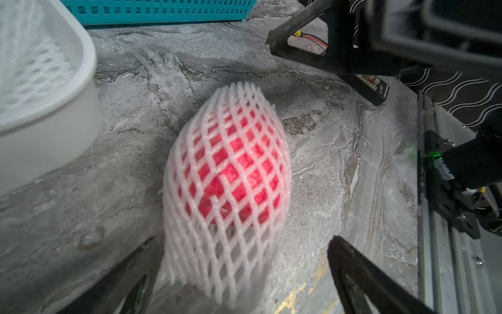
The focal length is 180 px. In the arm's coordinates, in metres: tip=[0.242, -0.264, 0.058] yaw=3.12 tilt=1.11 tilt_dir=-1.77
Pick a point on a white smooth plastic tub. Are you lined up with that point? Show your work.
White smooth plastic tub: at (49, 131)
Going straight down, the gripper lands at: (226, 257)
Error right in the image ≈ -0.110 m
Error up in the image ≈ 0.047 m
Image right, in the arm's axes = (cos(yaw), sin(yaw)) = (cos(3.12), sin(3.12)) = (-1.000, 0.022)
Image up, in the arm's axes = (-sin(yaw), cos(yaw)) = (-0.022, -1.000)
Move = error right × image right + error up × image up = -0.110 × (-1.000, 0.022) + 0.047 × (-0.022, -1.000) = (0.109, -0.049) m
Target = tip + move = (0.242, -0.264) + (0.109, -0.049) = (0.351, -0.313) m
Length of the move = √(0.109² + (-0.049)²) = 0.120 m
Lined up (within 0.02 m)? 0.120 ≥ 0.02, so no
